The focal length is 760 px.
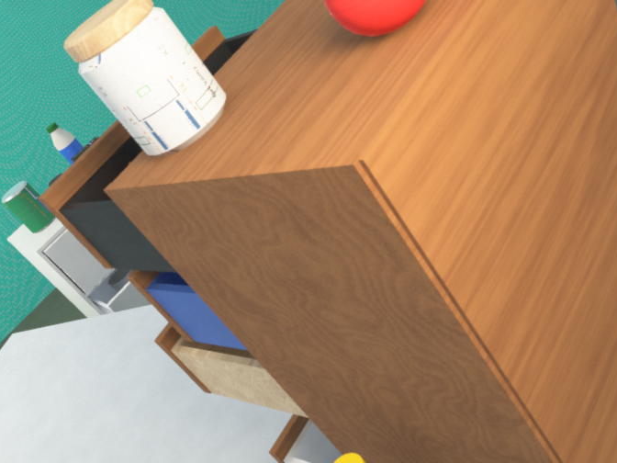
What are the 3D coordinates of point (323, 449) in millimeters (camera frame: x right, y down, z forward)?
(19, 272, 945)

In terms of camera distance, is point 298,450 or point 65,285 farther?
point 65,285

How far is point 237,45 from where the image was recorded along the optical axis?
793 millimetres

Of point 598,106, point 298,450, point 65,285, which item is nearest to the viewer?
point 598,106

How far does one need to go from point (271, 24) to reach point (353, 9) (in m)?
0.214

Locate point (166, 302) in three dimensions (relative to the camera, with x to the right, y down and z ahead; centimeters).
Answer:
(-13.3, 6.7, 71.3)

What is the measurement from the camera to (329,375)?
59.0 centimetres

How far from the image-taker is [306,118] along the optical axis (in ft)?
1.467

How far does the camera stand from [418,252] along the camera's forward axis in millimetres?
402

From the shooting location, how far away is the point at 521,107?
0.464 meters

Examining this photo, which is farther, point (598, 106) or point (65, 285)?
point (65, 285)

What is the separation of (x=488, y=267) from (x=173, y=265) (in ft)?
0.862

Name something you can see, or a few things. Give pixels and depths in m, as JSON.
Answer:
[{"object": "jar", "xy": [147, 75], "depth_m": 0.497}]

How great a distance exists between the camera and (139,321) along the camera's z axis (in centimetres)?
158.8

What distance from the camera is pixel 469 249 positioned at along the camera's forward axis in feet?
1.399

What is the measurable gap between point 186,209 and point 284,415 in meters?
0.666

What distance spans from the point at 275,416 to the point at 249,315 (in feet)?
1.869

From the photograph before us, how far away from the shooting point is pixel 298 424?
0.929 m
